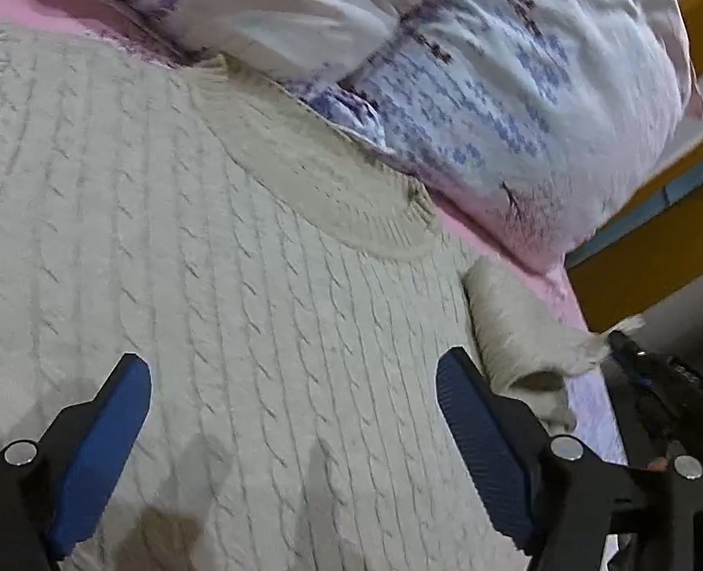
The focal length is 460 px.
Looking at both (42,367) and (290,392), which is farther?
(290,392)

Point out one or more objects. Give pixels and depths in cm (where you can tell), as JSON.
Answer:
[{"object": "beige cable-knit sweater", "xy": [148, 230]}, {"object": "floral pillow", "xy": [484, 13], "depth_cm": 29.7}]

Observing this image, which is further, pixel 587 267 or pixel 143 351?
pixel 587 267

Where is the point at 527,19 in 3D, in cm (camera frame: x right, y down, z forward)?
(14.7, -20.4, 30.1)

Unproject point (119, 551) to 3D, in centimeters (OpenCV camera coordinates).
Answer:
(-6.1, 7.8, 10.2)

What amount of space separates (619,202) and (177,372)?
0.53 m

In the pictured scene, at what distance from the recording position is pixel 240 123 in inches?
9.24

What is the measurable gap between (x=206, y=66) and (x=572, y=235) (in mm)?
423

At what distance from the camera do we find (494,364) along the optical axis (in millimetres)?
309

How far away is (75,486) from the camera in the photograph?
65 millimetres

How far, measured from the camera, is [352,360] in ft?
0.72

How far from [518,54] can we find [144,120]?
0.28m

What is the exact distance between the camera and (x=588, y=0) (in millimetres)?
297

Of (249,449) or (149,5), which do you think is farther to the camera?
(149,5)

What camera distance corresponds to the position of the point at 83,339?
4.87 inches

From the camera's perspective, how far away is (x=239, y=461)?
148 mm

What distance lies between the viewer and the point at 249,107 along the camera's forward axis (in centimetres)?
24.9

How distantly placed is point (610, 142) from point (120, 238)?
0.44m
